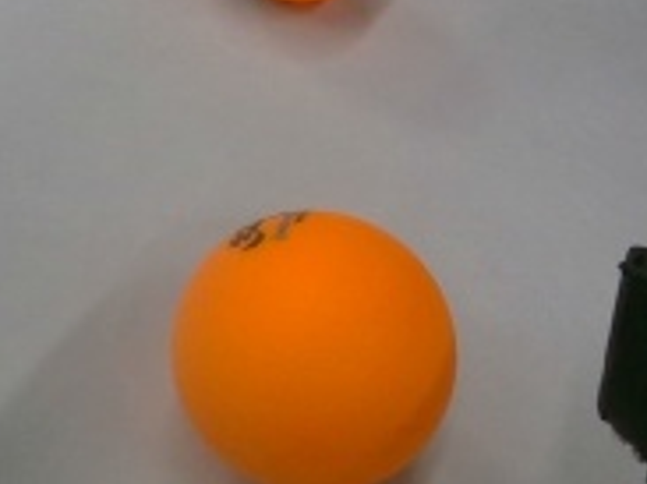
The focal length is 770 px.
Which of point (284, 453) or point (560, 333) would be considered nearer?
point (284, 453)

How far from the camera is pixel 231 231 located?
0.149 meters

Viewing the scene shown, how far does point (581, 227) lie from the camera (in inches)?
6.73

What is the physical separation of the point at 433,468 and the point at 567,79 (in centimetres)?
11.2

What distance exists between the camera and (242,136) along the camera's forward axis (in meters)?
0.165

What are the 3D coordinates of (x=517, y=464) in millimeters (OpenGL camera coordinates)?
(31, -36, -134)

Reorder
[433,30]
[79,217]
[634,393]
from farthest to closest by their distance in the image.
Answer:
[433,30] → [79,217] → [634,393]

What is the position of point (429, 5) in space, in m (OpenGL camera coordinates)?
(0.027, 0.062, -0.209)

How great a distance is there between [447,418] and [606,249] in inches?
2.22

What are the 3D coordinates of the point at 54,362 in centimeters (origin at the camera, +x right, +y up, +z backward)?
(-4.5, -2.0, -12.4)

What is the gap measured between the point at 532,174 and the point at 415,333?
0.285 feet

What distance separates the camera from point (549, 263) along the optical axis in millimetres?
162

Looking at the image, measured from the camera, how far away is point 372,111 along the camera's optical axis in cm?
17.9

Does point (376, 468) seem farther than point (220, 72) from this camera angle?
No

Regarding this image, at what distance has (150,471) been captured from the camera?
0.384 feet

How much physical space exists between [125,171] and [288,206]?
0.034m

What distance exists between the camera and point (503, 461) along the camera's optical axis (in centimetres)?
13.4

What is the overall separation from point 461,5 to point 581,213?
7.0 cm

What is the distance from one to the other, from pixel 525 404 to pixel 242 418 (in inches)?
2.44

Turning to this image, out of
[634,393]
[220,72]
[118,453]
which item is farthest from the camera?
[220,72]

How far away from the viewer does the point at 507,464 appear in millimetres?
133

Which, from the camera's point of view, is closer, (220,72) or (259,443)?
(259,443)

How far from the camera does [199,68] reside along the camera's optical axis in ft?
0.574
